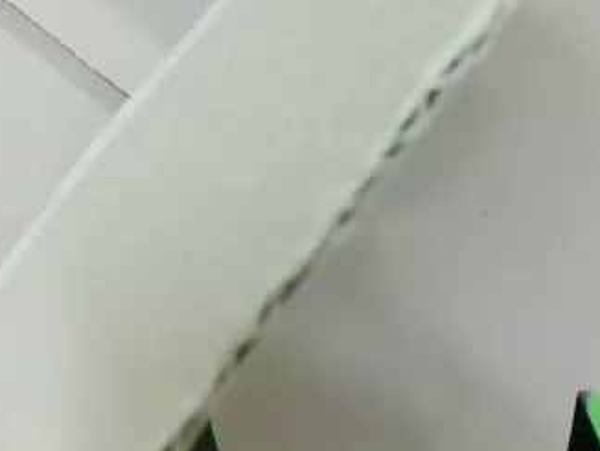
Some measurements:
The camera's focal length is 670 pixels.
Prompt: Distance to the spot at pixel (x=453, y=381) exceeds distance to the spot at pixel (x=127, y=219) by how much (millimetres)? Just the number.
Response: 102

Prompt: What's the spatial distance between the spot at pixel (x=556, y=321) and the spot at pixel (x=461, y=273) (millimetres)? Just the number.
Response: 47

Prompt: How far off is the spot at pixel (x=556, y=321) from whoever took this picture (millimetres)? Just the number.
Response: 258

